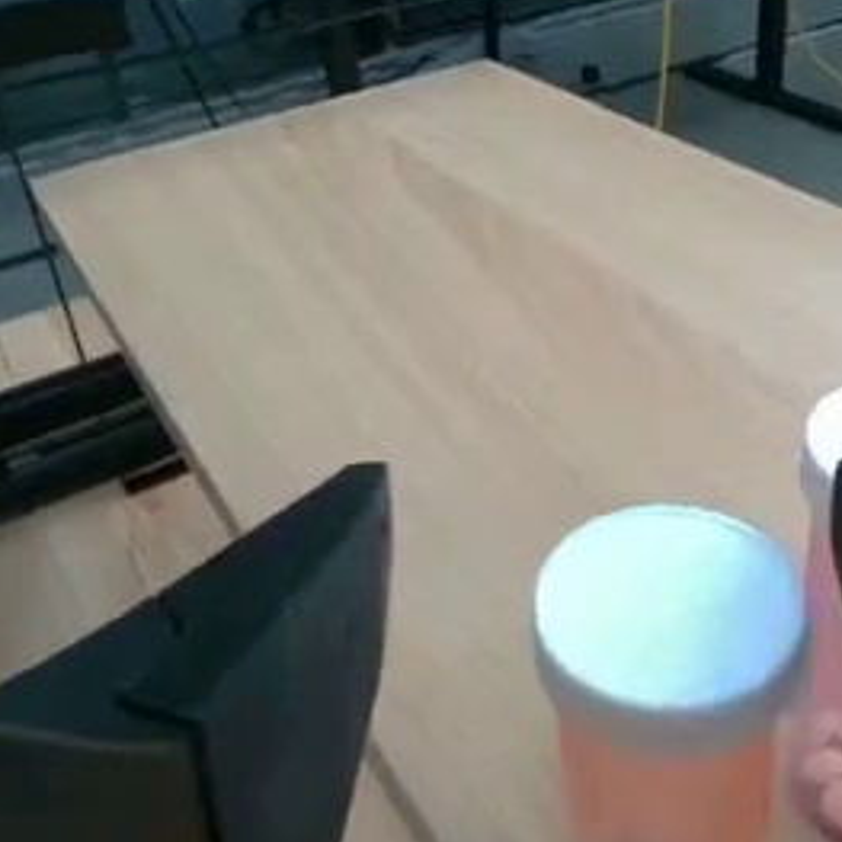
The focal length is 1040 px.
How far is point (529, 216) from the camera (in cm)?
31.5
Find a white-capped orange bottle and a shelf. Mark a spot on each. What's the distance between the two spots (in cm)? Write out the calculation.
White-capped orange bottle: at (667, 680), depth: about 9.4 cm
Shelf: at (449, 264), depth: about 29.2 cm
Gap in the image plane: about 6.0 cm
Depth gap = 29.2 - 9.4 = 19.8 cm
Distance = sqrt(gap in the image plane^2 + depth gap^2) = sqrt(6.0^2 + 19.8^2) = 20.7 cm
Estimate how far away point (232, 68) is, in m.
3.410
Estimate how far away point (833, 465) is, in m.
0.116
